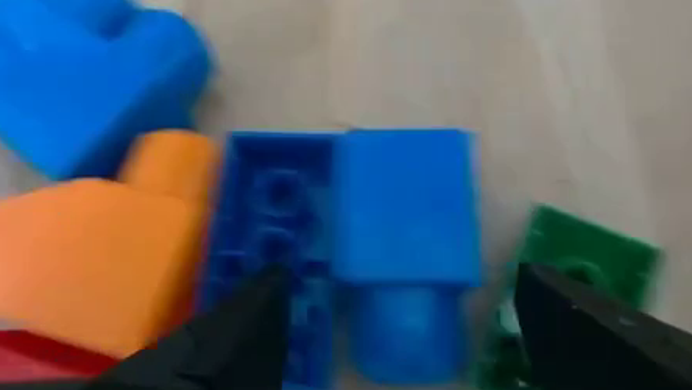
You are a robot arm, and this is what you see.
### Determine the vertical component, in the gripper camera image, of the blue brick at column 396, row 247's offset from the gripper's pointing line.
0.6 centimeters up

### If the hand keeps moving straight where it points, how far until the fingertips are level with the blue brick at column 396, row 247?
0.5 centimeters

